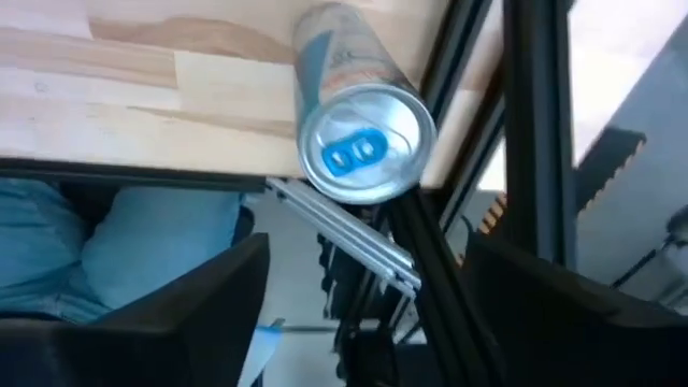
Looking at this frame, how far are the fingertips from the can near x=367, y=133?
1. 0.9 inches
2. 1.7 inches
2
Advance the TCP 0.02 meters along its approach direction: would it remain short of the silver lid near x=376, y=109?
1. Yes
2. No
1
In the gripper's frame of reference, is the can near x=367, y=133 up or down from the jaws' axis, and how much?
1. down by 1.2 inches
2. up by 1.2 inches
2
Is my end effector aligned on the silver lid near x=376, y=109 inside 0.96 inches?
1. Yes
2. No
2
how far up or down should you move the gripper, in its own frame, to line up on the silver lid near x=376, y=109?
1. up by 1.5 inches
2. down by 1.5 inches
1
